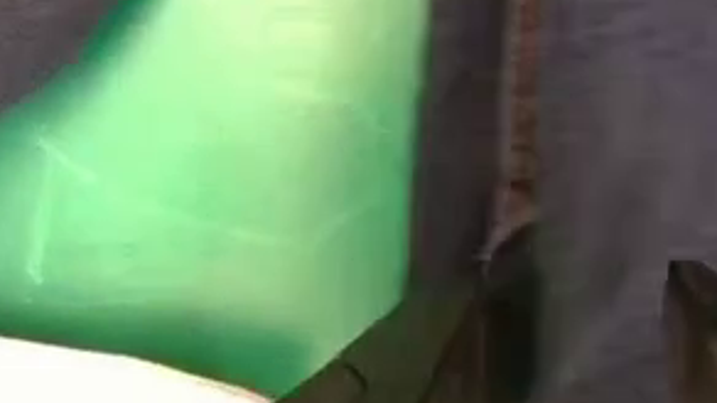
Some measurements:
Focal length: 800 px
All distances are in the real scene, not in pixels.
The distance of point column 583, row 151 from point column 622, row 254 is about 19 mm.
In camera coordinates, point column 622, row 254 has a depth of 134 mm.
The image puts point column 138, row 141 at a depth of 144 mm.
